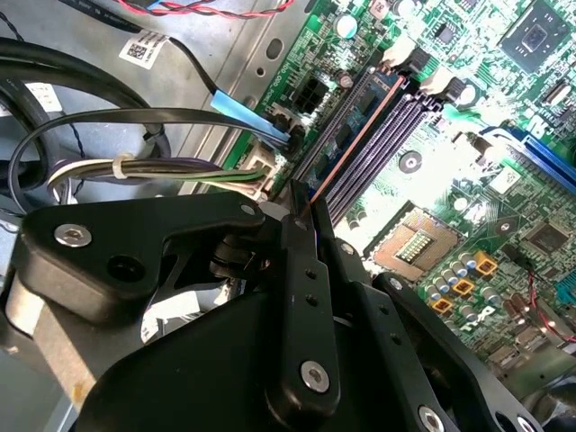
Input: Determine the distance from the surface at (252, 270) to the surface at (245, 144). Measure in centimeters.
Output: 8.0 cm
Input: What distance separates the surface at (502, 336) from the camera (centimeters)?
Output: 25.5 cm
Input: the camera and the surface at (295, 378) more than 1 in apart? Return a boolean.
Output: true
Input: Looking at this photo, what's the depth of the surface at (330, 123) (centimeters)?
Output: 16.3 cm
